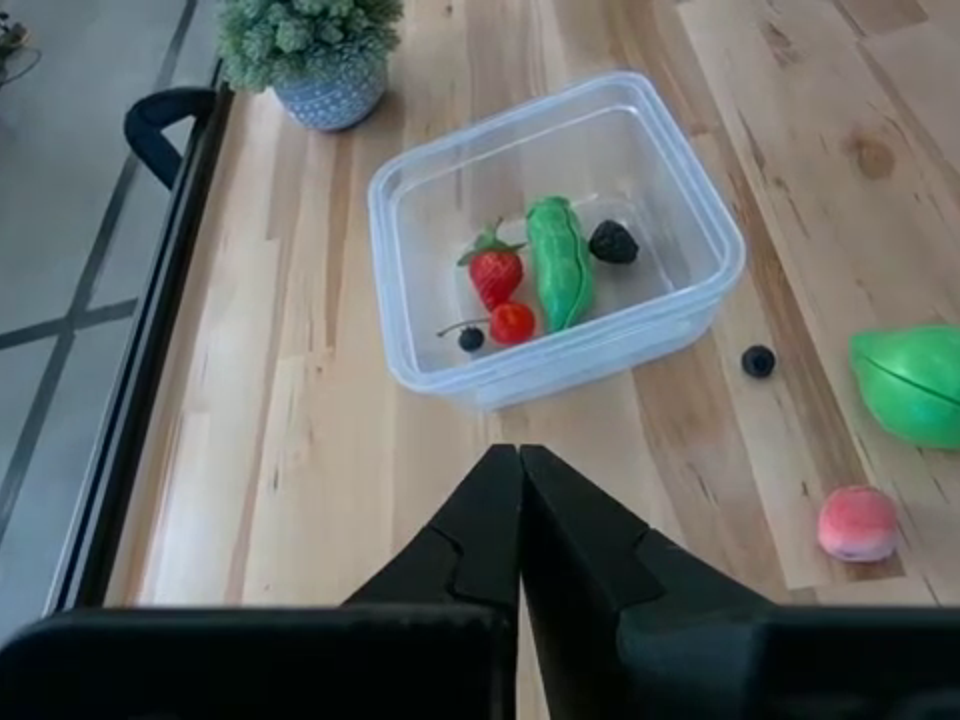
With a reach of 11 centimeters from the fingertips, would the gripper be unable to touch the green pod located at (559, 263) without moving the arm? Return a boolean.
True

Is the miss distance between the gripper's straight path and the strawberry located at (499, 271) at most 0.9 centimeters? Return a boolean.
False

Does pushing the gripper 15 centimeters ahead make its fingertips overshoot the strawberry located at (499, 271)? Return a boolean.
False

